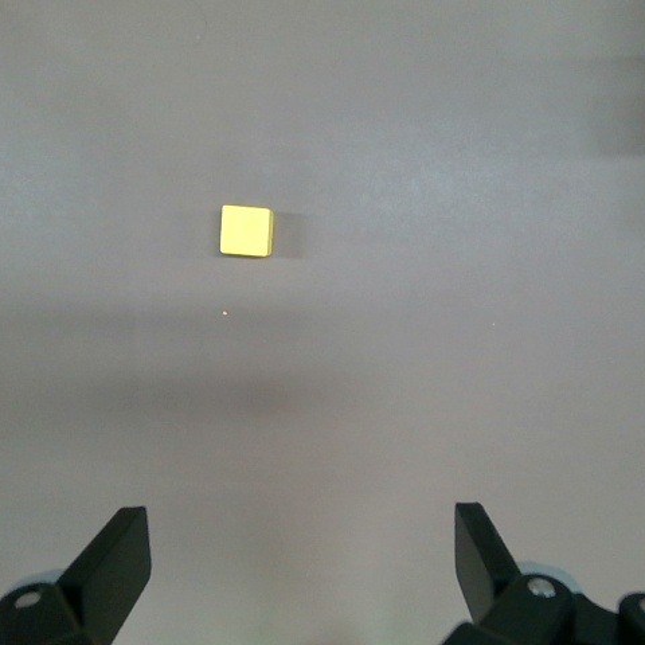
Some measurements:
Prompt: Which way in the onboard image, up or down, gets the tool pointing at the block? Answer in a sentence.
Response: As shown by the wrist cam, the gripper reaches the block in aim by moving up.

Prompt: Right or left: which way to slide the gripper toward the block? Answer in a sentence.
Response: With the gripper as reference, the block sits to the left.

